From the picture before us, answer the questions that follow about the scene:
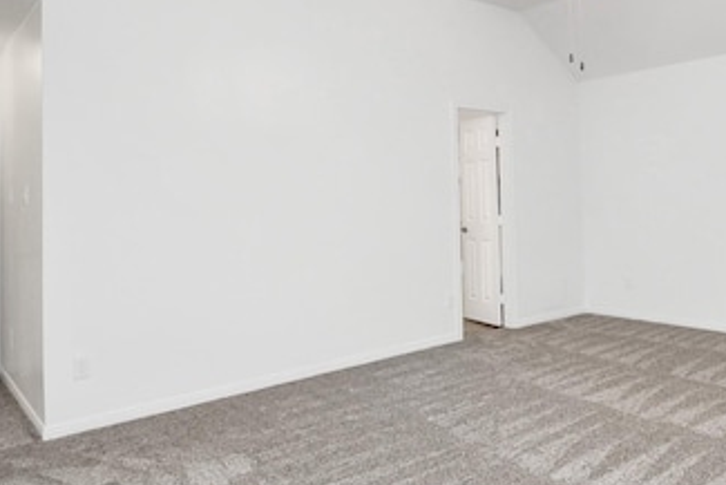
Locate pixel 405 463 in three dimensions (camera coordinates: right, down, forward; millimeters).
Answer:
(241, 1098, 3230)

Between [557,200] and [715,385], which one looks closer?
[715,385]

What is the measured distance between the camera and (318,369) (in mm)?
4889

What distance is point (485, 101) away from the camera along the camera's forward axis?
573 cm

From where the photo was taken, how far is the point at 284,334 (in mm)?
4752

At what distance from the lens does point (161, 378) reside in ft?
14.2

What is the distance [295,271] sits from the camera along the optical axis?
477cm

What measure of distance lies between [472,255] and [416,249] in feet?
4.53

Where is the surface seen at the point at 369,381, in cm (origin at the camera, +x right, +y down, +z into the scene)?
(9, 98, 466)

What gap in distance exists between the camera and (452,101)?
18.1ft

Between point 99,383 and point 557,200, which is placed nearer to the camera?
point 99,383

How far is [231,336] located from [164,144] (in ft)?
4.37

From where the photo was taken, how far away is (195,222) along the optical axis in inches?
173

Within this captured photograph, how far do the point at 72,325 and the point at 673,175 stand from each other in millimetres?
5054

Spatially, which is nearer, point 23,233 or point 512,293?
point 23,233

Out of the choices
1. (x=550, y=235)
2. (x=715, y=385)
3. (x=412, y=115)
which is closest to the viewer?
(x=715, y=385)

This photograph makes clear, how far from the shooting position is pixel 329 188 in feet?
16.1

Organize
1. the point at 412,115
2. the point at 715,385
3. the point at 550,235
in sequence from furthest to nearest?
the point at 550,235
the point at 412,115
the point at 715,385

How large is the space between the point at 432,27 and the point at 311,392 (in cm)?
313

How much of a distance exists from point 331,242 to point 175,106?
1432 mm

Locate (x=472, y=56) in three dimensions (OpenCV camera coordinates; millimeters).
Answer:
(1027, -1716, 5617)

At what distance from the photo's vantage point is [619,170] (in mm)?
6176

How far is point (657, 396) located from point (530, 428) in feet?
3.29
